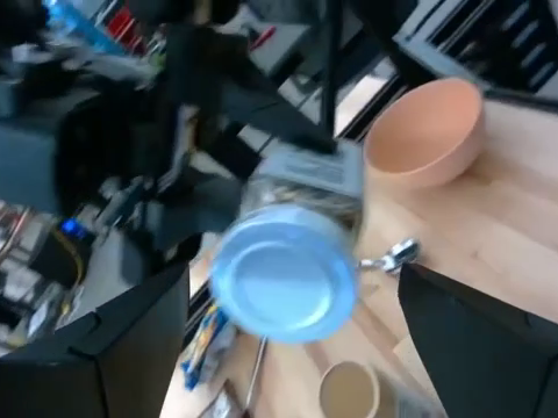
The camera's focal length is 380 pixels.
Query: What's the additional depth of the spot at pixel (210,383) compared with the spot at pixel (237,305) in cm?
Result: 45.6 centimeters
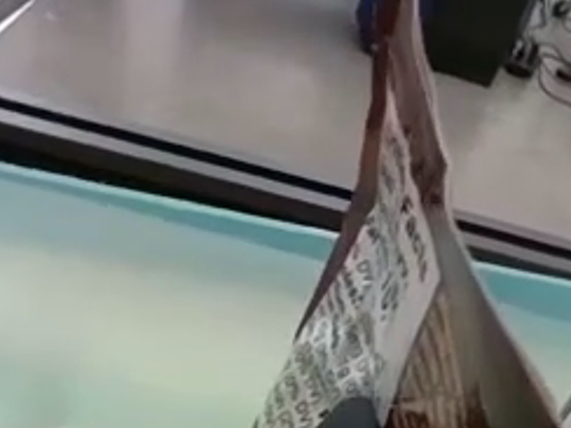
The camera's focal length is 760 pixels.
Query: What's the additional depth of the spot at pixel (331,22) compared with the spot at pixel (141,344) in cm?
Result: 237.4 centimeters
